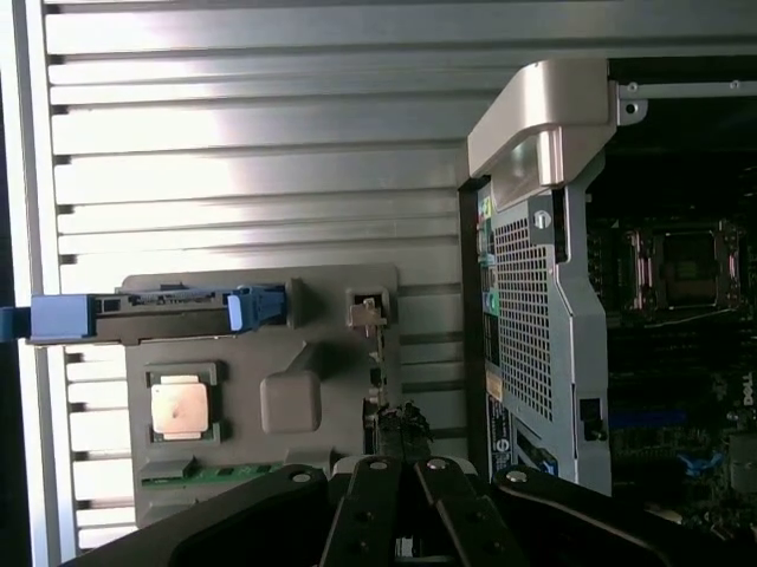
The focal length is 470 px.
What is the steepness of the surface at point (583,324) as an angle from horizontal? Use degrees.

~2 degrees

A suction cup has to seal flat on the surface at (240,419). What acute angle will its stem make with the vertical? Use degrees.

~3 degrees

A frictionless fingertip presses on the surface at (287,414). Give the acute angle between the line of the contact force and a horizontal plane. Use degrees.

~89 degrees

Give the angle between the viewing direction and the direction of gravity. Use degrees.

~2 degrees

